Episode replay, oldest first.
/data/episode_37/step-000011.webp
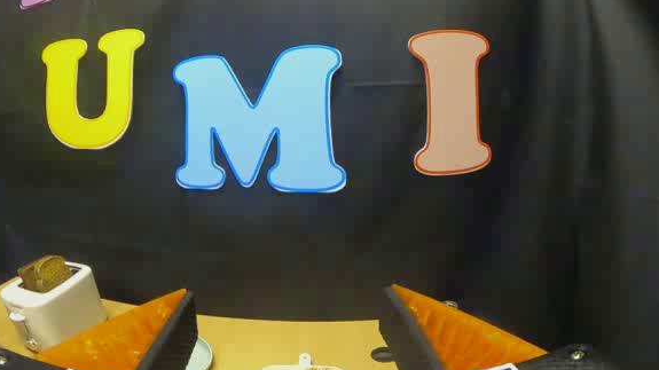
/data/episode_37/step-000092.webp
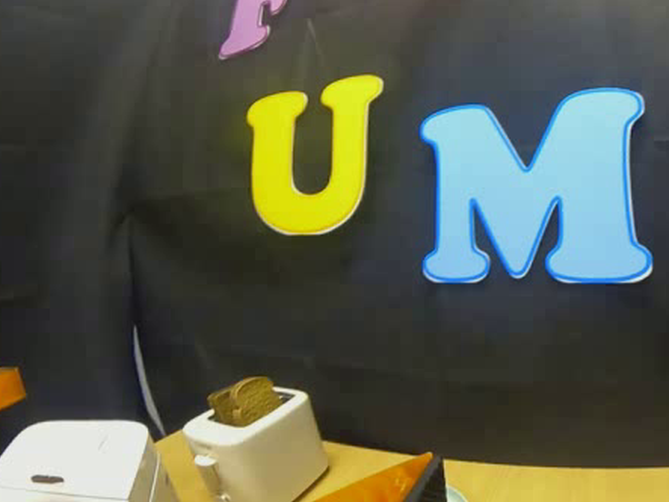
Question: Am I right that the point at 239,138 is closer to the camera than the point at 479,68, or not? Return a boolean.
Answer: false

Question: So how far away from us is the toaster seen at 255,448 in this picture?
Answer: 66 cm

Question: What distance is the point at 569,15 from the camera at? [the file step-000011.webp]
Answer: 57 cm

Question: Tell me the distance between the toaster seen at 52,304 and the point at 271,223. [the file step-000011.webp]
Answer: 48 cm

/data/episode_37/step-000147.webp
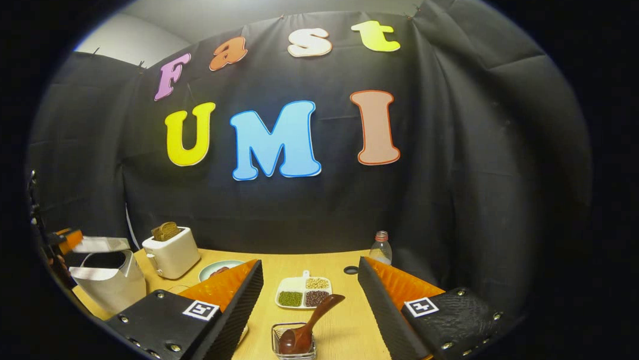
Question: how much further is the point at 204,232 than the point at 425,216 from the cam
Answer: 10 cm

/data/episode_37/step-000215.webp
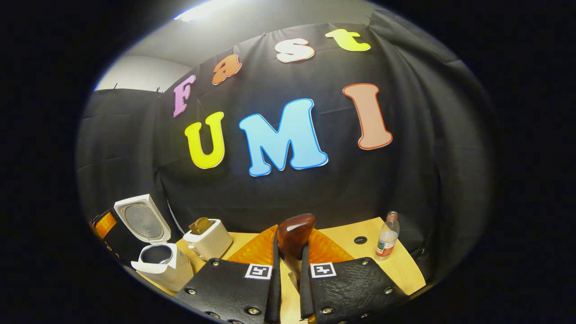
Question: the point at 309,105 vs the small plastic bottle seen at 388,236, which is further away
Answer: the point at 309,105

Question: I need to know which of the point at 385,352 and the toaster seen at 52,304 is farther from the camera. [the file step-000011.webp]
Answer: the point at 385,352

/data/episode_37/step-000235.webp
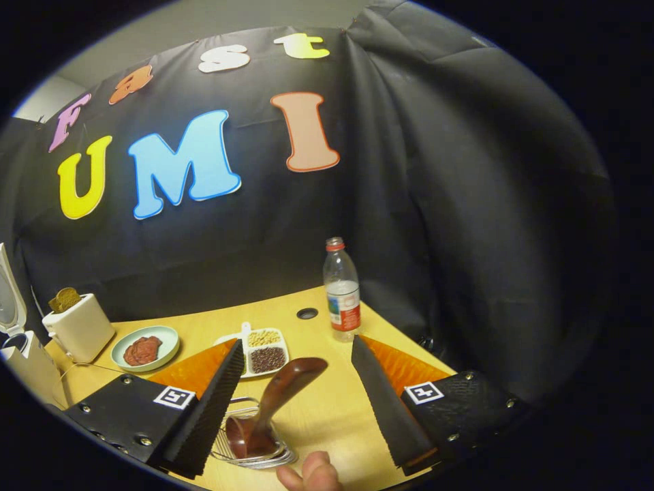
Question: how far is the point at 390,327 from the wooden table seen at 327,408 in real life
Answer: 24 cm

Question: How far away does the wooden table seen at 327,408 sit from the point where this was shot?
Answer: 23 cm

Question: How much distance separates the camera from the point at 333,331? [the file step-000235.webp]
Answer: 41 cm

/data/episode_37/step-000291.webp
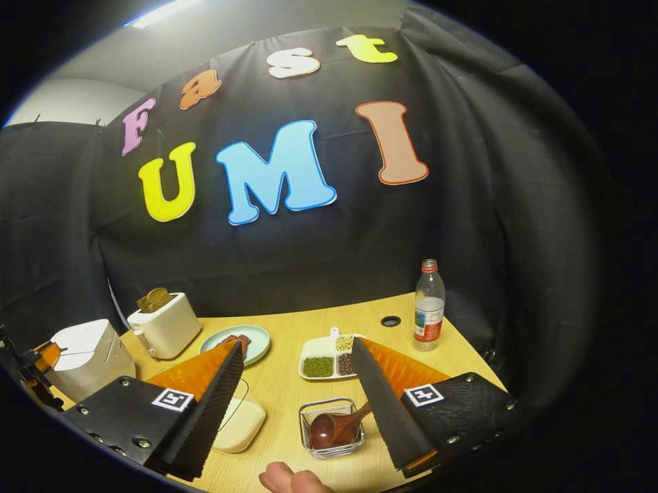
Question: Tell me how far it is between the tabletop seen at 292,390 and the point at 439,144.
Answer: 82 cm

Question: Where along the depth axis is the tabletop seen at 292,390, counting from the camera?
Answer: 35 cm

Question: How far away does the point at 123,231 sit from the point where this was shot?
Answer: 68 cm

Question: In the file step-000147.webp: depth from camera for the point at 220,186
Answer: 72 cm

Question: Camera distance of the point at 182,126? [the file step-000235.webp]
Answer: 46 cm

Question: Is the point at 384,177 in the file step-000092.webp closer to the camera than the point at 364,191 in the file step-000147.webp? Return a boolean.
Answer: false

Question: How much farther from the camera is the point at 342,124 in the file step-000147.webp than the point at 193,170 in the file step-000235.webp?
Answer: 16 cm

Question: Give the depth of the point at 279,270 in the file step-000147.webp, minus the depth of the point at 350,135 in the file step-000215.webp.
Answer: 10 cm

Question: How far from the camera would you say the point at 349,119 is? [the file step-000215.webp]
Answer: 50 cm

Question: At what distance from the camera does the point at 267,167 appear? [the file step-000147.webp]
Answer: 69 cm

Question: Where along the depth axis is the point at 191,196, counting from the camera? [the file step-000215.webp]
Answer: 78 cm

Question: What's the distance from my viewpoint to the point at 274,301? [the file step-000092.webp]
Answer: 98 cm

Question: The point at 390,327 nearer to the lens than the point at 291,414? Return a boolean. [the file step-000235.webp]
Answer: false

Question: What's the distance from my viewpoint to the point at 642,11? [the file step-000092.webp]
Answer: 54 cm

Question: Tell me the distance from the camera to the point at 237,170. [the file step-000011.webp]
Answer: 72 cm

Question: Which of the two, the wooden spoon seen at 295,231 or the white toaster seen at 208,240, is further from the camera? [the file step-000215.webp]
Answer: the white toaster

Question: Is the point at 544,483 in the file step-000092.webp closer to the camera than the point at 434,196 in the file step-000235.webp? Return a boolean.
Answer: false

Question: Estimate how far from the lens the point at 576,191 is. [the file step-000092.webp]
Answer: 60 cm

